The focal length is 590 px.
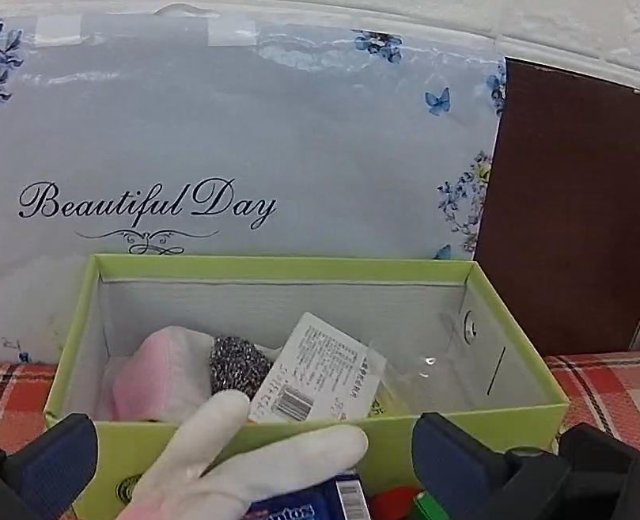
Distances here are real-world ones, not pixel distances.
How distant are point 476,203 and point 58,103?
0.29 meters

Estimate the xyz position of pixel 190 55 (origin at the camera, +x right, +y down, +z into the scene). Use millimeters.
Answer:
(-76, -124, 335)

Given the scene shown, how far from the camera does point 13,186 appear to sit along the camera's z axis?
34.6 cm

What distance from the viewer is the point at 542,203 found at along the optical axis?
43.0 cm

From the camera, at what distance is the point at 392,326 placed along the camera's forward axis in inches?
17.36

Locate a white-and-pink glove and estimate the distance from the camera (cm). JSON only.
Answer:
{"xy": [214, 479], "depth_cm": 24.7}

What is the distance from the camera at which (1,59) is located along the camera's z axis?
0.31 metres

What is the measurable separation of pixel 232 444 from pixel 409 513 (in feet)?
0.32

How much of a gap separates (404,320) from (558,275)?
142 millimetres

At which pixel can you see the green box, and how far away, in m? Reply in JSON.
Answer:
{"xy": [393, 450], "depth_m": 0.287}

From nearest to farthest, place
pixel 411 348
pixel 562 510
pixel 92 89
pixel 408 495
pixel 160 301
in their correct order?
pixel 562 510, pixel 408 495, pixel 92 89, pixel 160 301, pixel 411 348

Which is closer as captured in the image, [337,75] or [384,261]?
[337,75]

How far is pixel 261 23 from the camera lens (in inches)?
13.38

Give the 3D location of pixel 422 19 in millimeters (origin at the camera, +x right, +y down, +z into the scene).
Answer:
(73, -163, 373)

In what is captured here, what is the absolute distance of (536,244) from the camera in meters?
0.45

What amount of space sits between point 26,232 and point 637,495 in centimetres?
38.4

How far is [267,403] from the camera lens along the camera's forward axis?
0.32 meters

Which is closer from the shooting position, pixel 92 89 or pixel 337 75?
pixel 92 89

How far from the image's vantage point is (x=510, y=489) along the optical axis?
87mm
